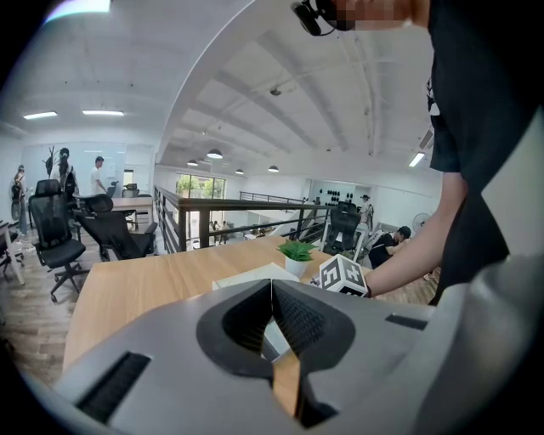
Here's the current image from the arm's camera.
the surface at <279, 117> camera depth	3.45 m.
the surface at <334, 252> → the surface at <162, 183> length	6.70 m.
the surface at <334, 252> z distance from camera	2.35 m.
larger camera distance the surface at <231, 166> or the surface at <179, 270>	The surface at <231, 166>.
